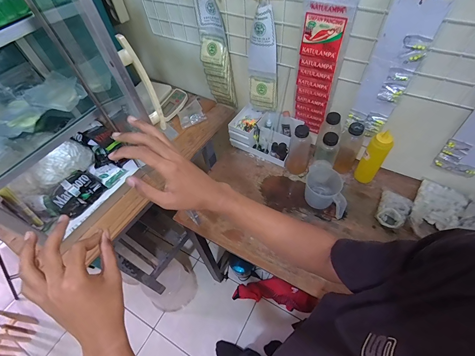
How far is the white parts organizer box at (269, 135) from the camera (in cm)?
90.7
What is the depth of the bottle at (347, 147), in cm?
79.7
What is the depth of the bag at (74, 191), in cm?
69.3
